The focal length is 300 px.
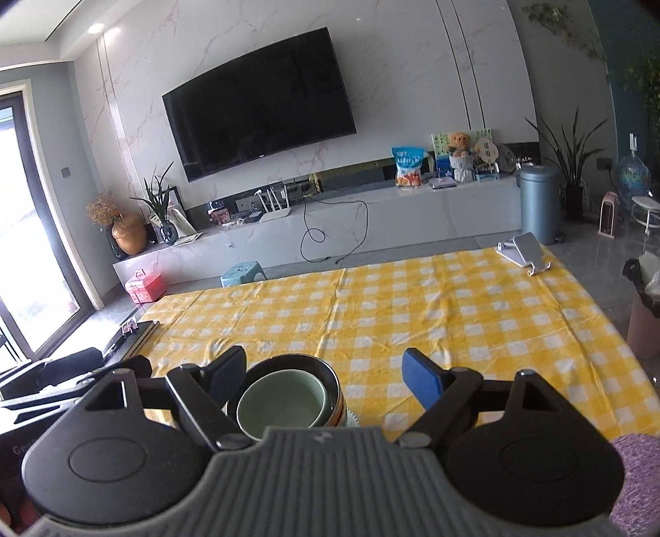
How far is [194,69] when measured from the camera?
5.203 feet

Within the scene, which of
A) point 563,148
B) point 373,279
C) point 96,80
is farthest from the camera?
point 96,80

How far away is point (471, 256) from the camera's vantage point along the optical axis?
2.173ft

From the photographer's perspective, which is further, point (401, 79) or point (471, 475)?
point (401, 79)

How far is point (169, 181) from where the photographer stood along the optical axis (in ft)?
6.644

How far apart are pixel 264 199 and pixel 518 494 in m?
2.041

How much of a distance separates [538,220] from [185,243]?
85.19 inches

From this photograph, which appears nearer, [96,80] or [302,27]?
[302,27]

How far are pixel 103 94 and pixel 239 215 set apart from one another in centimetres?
167.6

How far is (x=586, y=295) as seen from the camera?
0.420 m

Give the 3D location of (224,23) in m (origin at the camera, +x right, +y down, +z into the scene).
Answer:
(-0.649, -1.636, 1.406)

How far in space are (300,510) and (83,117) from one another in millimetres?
3147

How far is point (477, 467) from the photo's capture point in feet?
0.147

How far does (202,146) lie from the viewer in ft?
5.821

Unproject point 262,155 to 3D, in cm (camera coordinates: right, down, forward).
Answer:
(-38.0, -74.6, 175.9)

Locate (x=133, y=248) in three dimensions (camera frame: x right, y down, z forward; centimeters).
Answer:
(-154.4, -24.0, 215.2)

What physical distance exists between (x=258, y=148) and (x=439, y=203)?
3.633ft

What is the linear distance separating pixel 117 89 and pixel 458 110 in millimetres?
2484

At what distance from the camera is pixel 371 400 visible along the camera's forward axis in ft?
1.303

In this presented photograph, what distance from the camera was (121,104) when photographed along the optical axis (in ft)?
5.739

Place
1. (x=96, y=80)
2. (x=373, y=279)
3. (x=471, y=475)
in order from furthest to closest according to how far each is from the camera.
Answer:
(x=96, y=80), (x=373, y=279), (x=471, y=475)

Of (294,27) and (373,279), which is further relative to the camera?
(294,27)

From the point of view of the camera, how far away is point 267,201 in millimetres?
1951
